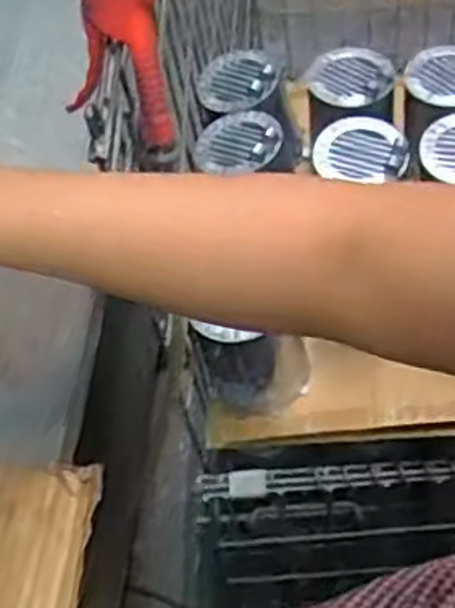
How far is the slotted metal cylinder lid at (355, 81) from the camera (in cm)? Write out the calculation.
Opposite edges: (304, 77), (395, 77)
Actual span ≈ 8.9 cm
Apparent span = 395 − 304 = 91 px
Focal length ≈ 910 px
Depth = focal length × actual span / apparent span = 910 × 8.9 / 91 = 89.0 cm
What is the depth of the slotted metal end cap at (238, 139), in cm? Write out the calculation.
Opposite edges: (192, 148), (285, 139)
Actual span ≈ 9.0 cm
Apparent span = √((285 − 192)² + (148 − 139)²) = 93 px
Depth = focal length × actual span / apparent span = 910 × 9.0 / 93 = 88.1 cm
